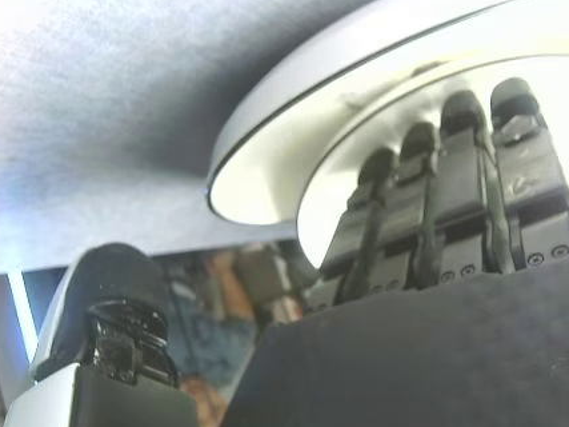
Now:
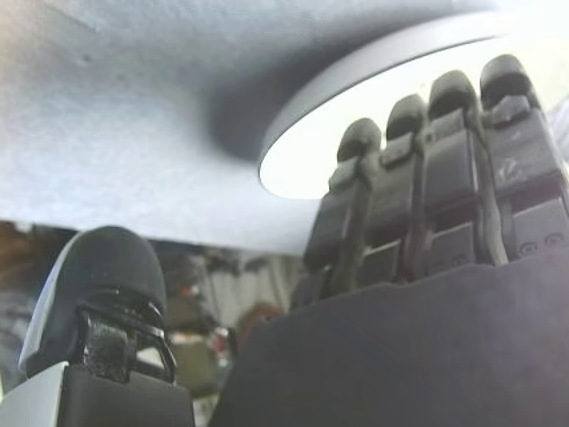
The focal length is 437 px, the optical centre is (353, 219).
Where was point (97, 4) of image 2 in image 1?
out of view
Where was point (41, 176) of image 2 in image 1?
[45, 247]
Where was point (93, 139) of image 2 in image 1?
[62, 213]
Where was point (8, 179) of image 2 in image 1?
[13, 256]
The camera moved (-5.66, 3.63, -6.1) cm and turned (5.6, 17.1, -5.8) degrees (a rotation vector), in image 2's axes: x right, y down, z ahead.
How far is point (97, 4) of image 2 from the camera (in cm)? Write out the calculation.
Match in image 1: out of view, so can't triangulate
Estimated depth ≈ 13.1 cm
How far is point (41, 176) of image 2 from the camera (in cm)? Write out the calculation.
Match in image 1: (45, 247)
Lens distortion: small
Without the rotation = (45, 247) rotated by (-5.6, -17.1, 5.8) degrees = (-221, 257)
Parallax in x = -221 − 41 = -262 px
Pixels from centre = -221 − 353 = -574 px
Depth = (focal length × move right − pixels from centre × move ahead) / parallax = (437 × (-5.66) − (-574) × (-6.1)) / (-262) = (-2473.42 − 3501.4) / (-262) = -5974.82 / (-262) = 22.8 cm
